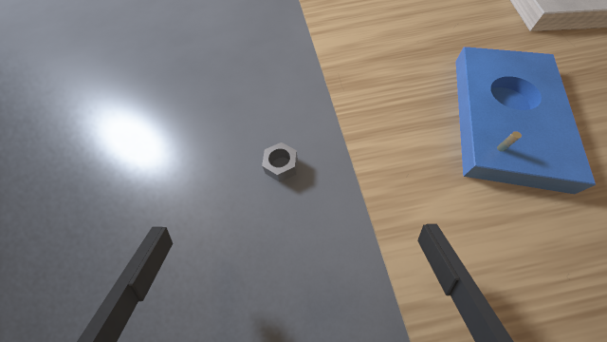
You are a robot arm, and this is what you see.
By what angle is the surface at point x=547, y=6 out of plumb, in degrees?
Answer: 90 degrees
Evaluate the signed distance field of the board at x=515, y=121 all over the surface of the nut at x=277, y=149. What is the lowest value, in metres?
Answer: 0.096 meters
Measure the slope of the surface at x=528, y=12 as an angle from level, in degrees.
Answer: 90 degrees
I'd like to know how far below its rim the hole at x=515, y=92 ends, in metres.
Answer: 0.009 meters
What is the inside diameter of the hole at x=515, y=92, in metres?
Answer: 0.028 meters
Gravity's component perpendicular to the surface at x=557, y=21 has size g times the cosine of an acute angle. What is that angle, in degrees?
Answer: 90 degrees
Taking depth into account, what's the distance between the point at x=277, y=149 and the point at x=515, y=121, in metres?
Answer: 0.138 meters
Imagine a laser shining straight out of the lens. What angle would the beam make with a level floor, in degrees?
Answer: 62 degrees
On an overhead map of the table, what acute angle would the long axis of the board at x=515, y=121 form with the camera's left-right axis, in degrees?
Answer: 77 degrees
